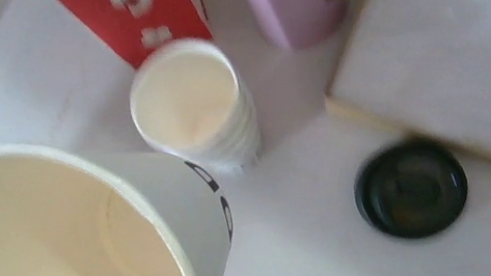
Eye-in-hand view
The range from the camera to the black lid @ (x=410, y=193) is 34.5 cm.
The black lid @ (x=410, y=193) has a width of 9.0 cm.
